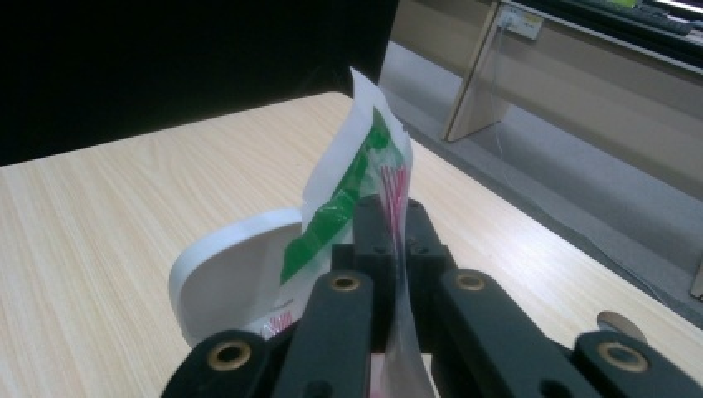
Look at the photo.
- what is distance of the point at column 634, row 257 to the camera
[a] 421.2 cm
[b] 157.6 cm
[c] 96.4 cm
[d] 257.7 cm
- [b]
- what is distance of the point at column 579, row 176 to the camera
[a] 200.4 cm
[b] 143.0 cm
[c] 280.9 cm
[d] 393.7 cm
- [a]
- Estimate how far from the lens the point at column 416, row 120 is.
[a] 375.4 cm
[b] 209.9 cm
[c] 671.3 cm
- [b]
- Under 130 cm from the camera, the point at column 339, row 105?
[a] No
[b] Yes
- [b]
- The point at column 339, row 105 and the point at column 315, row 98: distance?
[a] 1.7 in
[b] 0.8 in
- [a]
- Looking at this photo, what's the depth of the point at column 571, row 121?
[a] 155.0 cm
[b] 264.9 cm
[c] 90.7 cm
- [a]
